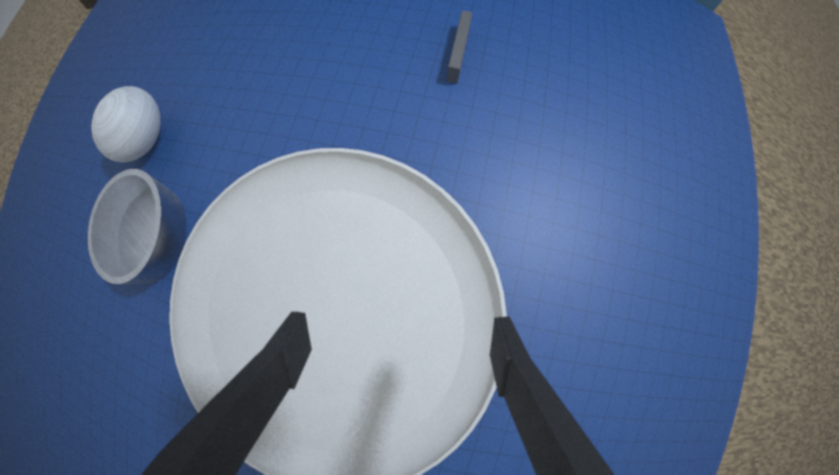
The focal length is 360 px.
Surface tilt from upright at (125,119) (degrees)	41 deg
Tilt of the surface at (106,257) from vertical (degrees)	5 deg
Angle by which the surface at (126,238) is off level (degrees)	0 deg
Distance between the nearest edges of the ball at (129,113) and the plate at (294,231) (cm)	9.5 centimetres
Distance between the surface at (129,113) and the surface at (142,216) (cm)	8.7 centimetres
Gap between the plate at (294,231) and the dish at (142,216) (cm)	1.4 centimetres
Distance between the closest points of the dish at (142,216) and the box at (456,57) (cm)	23.3 centimetres
